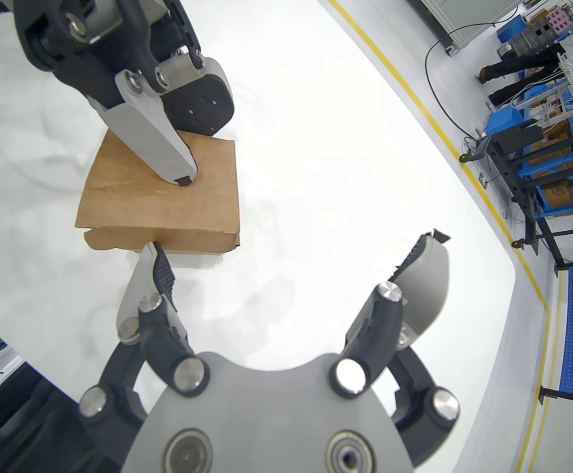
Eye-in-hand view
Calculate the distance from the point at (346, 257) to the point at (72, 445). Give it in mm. The distance is about 601 millimeters.
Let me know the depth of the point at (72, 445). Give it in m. 0.348 meters, roughly.
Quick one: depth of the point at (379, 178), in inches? The point at (379, 178) sits about 12.9 inches away.
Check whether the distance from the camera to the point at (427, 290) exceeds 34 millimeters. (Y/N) Y
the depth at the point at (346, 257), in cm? 28.3 centimeters, roughly.
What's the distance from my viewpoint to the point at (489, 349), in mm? It's roughly 381 millimeters from the lens.
